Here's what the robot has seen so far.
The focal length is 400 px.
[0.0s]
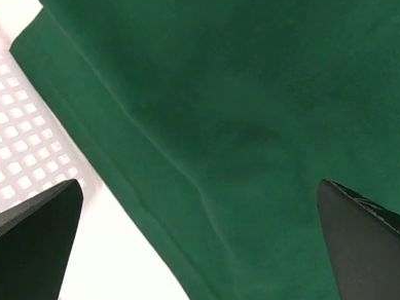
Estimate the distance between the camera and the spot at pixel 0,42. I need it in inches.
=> 11.2 inches
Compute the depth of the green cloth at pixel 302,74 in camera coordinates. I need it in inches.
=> 7.7 inches
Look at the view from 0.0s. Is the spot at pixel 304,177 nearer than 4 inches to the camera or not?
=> No
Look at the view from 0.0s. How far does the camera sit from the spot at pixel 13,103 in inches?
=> 10.5 inches
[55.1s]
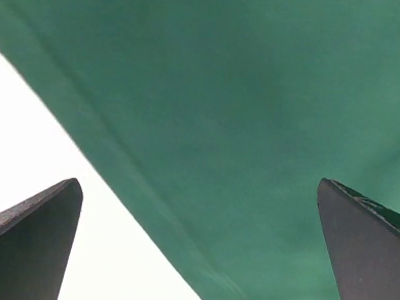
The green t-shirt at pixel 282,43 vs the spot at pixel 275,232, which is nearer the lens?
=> The green t-shirt at pixel 282,43
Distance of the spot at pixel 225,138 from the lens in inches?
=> 7.1 inches
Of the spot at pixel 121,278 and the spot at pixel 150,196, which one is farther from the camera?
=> The spot at pixel 121,278
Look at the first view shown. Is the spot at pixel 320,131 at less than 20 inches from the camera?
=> Yes
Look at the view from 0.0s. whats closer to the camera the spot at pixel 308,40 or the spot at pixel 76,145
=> The spot at pixel 308,40
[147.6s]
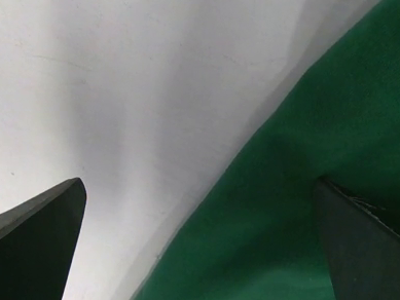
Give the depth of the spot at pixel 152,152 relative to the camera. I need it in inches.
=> 6.4 inches
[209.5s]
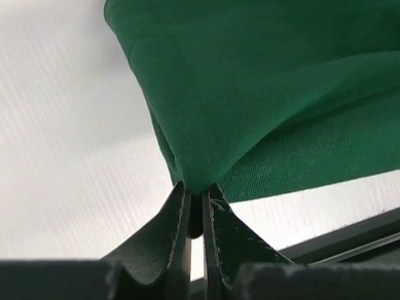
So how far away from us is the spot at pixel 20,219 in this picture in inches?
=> 12.1 inches
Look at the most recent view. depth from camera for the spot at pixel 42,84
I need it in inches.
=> 11.2 inches
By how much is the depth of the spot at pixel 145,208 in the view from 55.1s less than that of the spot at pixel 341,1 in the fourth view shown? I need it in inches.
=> 2.2 inches
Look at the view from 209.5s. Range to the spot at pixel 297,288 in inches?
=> 1.2 inches
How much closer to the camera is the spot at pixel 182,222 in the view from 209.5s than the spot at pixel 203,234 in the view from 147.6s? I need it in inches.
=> 2.8 inches
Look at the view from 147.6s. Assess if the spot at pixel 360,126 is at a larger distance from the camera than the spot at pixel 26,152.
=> No
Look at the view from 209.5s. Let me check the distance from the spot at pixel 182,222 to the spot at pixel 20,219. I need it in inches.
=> 9.8 inches
